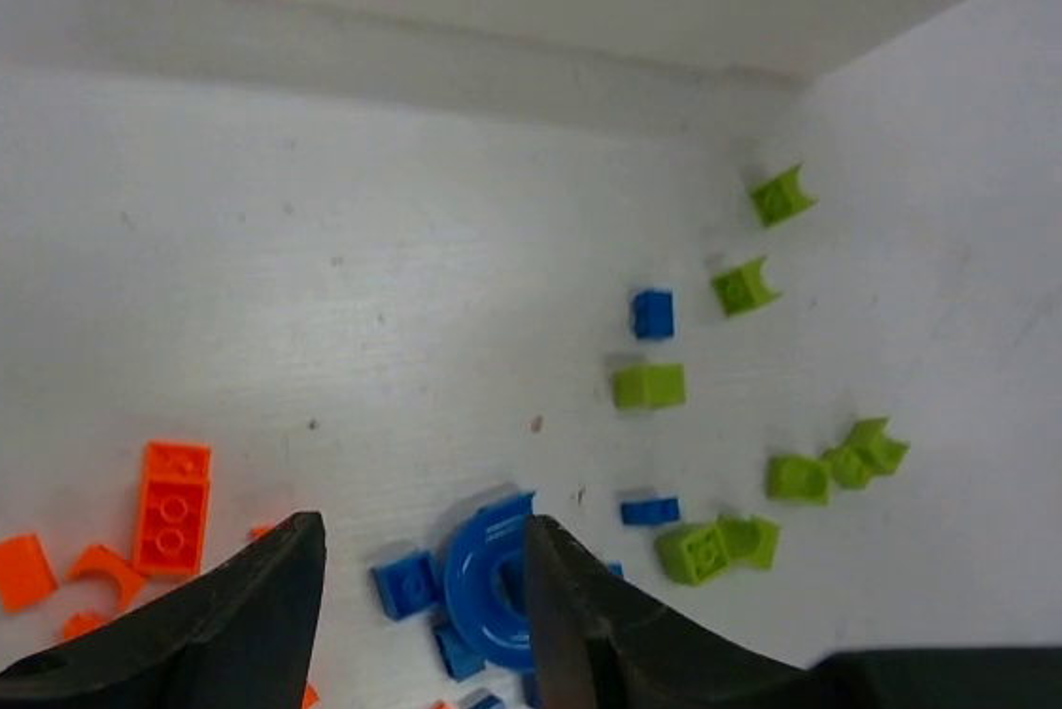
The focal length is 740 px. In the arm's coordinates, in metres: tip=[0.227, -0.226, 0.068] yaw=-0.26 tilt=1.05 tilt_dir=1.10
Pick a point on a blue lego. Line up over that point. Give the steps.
Blue lego: pixel (409, 581)
Going straight down, the gripper lands at: (360, 534)
Gap right in the image ~ 0.013 m
Gap up in the image ~ -0.013 m
Image right, in the arm's axes = (cos(yaw), sin(yaw)) = (cos(-0.26), sin(-0.26)) = (0.966, -0.257)
Image up, in the arm's axes = (-sin(yaw), cos(yaw)) = (0.257, 0.966)
Move = gap right * image right + gap up * image up = 0.013 * (0.966, -0.257) + (-0.013) * (0.257, 0.966) = (0.009, -0.016) m
Goal = tip + move = (0.227, -0.226) + (0.009, -0.016) = (0.236, -0.242) m
Length of the move = sqrt(0.009**2 + (-0.016)**2) = 0.018 m
Lined up before the move (within 0.02 m)? 0.018 < 0.02, so yes
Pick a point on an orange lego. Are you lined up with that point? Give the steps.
Orange lego: pixel (17, 566)
Going straight down, the gripper lands at: (360, 534)
Gap right in the image ~ -0.083 m
Gap up in the image ~ -0.008 m
Image right, in the arm's axes = (cos(yaw), sin(yaw)) = (cos(-0.26), sin(-0.26)) = (0.966, -0.257)
Image up, in the arm's axes = (-sin(yaw), cos(yaw)) = (0.257, 0.966)
Move = gap right * image right + gap up * image up = -0.083 * (0.966, -0.257) + (-0.008) * (0.257, 0.966) = (-0.082, 0.014) m
Goal = tip + move = (0.227, -0.226) + (-0.082, 0.014) = (0.145, -0.212) m
Length of the move = sqrt((-0.082)**2 + 0.014**2) = 0.083 m
Lined up (within 0.02 m)? 0.083 >= 0.02, so no
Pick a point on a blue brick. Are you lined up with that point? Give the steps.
Blue brick: pixel (652, 307)
Going straight down, the gripper lands at: (360, 534)
Gap right in the image ~ 0.096 m
Gap up in the image ~ 0.076 m
Image right, in the arm's axes = (cos(yaw), sin(yaw)) = (cos(-0.26), sin(-0.26)) = (0.966, -0.257)
Image up, in the arm's axes = (-sin(yaw), cos(yaw)) = (0.257, 0.966)
Move = gap right * image right + gap up * image up = 0.096 * (0.966, -0.257) + 0.076 * (0.257, 0.966) = (0.112, 0.049) m
Goal = tip + move = (0.227, -0.226) + (0.112, 0.049) = (0.339, -0.177) m
Length of the move = sqrt(0.112**2 + 0.049**2) = 0.122 m
Lined up (within 0.02 m)? 0.122 >= 0.02, so no
